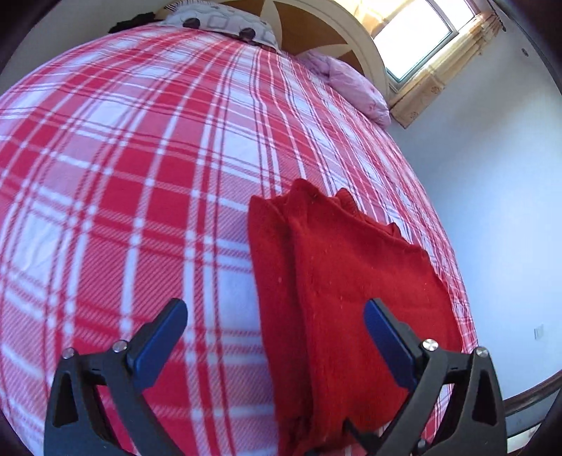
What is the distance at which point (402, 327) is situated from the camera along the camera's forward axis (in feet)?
0.248

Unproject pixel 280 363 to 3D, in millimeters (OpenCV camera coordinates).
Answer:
(4, 79, 120)

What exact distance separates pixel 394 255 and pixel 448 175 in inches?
72.87

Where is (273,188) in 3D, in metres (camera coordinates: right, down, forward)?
(-0.001, -0.052, 0.217)

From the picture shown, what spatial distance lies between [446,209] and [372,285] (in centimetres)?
180.1

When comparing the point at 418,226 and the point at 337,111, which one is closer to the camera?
the point at 418,226

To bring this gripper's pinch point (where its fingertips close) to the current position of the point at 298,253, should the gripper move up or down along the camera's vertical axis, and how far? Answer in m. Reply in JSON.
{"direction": "up", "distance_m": 0.024}

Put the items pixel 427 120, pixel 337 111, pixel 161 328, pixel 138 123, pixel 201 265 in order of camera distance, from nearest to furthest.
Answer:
pixel 161 328
pixel 201 265
pixel 138 123
pixel 337 111
pixel 427 120

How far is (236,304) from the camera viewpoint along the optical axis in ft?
0.470

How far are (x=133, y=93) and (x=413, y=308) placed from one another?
1.522ft

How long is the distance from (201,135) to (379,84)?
1638mm

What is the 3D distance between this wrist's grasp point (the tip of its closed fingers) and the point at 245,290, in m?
0.030

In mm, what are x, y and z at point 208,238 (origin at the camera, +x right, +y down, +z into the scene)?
(-50, 0, 156)

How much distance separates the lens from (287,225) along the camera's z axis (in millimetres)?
171

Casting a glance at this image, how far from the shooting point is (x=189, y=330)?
0.118 meters

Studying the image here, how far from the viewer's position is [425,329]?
0.227 meters

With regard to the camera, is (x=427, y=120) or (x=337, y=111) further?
(x=427, y=120)

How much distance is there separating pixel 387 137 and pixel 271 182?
45.10 inches

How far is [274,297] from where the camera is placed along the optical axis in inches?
5.46

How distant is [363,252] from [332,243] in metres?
0.055

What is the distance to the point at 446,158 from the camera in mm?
1395

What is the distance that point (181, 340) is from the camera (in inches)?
4.43

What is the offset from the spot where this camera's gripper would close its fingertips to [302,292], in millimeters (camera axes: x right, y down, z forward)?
(19, 1, 9)

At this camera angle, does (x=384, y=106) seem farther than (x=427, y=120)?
No

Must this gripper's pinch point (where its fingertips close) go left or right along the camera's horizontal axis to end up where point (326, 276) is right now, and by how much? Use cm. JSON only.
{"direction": "right", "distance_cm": 4.1}

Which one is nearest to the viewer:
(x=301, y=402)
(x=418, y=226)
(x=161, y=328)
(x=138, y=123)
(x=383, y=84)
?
(x=161, y=328)

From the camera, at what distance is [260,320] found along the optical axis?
0.146m
